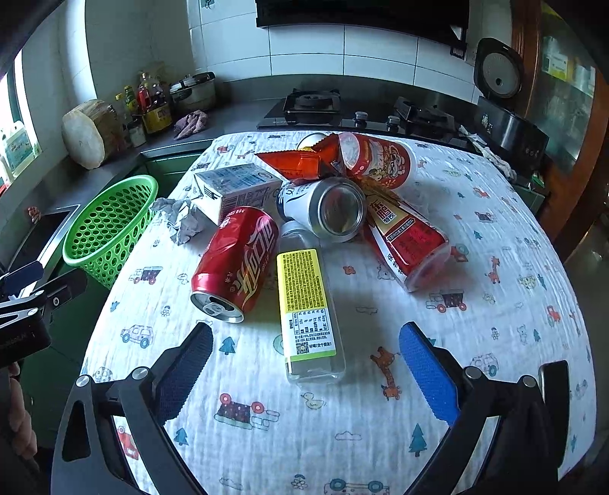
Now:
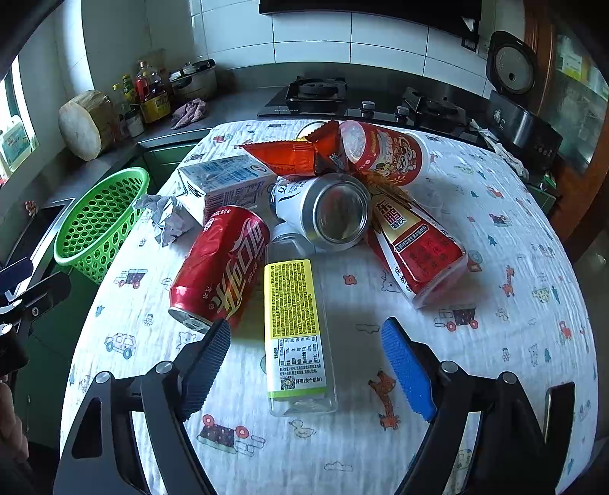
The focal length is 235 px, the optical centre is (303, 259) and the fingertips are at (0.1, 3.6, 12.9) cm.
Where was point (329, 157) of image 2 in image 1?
[330, 163]
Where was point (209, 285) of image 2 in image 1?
[230, 271]
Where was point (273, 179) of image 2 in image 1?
[279, 184]
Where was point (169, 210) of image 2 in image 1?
[185, 212]
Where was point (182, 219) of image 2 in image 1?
[196, 220]
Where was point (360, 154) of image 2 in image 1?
[355, 162]
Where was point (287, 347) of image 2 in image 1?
[300, 319]
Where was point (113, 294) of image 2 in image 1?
[129, 290]
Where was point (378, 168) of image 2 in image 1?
[371, 173]
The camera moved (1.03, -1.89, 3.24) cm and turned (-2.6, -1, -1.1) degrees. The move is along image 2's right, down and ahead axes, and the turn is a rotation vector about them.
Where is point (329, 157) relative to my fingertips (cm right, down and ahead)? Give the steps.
Same point in image 1: (330, 163)
Lens distortion: small
With the camera's turn undone = (330, 163) rotated by (2.6, 1, 1.1) degrees = (337, 151)
Shift in x = 337 − 329 = 8 px, too small to triangulate
Estimated depth ≈ 15.5 cm
Right of the camera ≈ 1.8 cm
Down from the camera ≈ -7.3 cm
Offset = (right, down, depth) − fingertips = (1.8, -7.3, 15.5) − (0.1, 3.6, 12.9) = (1.7, -10.9, 2.6) cm
Between the fingers? no
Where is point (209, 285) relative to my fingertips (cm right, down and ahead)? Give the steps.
Same point in image 1: (230, 271)
Lens distortion: small
With the camera's turn undone = (230, 271) rotated by (2.6, 1, 1.1) degrees = (234, 259)
Shift in y = 259 − 285 = -26 px
Pixels from centre = 259 − 259 = 0 px
Depth = (focal length × move down − pixels from centre × move ahead) ÷ shift = (235 × (-1.89) − 0 × 3.24) ÷ (-26) = (-444.15 − 0) ÷ (-26) = -444.15 ÷ (-26) = 17.1 cm
Right of the camera ≈ -7.3 cm
Down from the camera ≈ 2.0 cm
Offset = (right, down, depth) − fingertips = (-7.3, 2.0, 17.1) − (0.1, 3.6, 12.9) = (-7.4, -1.6, 4.2) cm
Between the fingers? no
